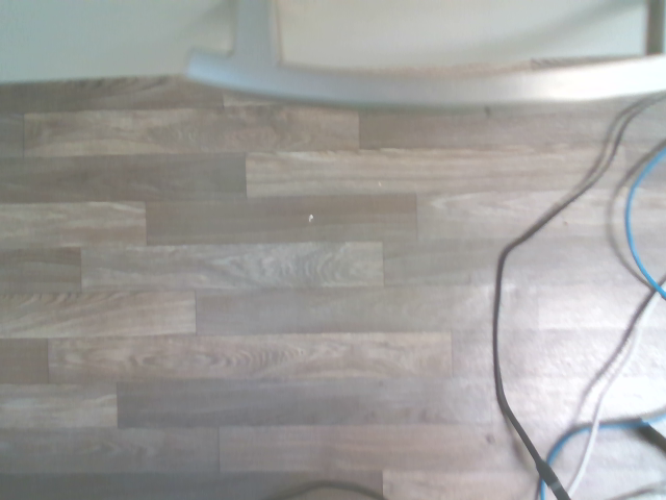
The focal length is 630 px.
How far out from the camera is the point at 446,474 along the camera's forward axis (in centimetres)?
92.2

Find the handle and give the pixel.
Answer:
(415, 82)

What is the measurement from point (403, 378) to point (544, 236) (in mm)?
291

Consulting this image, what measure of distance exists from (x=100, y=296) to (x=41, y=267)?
99 millimetres

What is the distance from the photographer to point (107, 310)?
37.11 inches

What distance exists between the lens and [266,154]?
93.1 centimetres

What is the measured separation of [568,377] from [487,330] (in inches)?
5.21

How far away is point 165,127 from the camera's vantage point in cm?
93.5

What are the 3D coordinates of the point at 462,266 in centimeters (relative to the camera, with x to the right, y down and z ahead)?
(18.9, 1.9, 92.3)

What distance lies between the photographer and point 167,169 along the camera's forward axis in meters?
0.936

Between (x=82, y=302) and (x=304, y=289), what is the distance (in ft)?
1.085

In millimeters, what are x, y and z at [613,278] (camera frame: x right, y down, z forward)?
(403, 37, 915)

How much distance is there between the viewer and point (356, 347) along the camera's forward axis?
3.044ft

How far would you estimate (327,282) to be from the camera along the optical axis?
93.0cm

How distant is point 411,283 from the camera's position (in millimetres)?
926
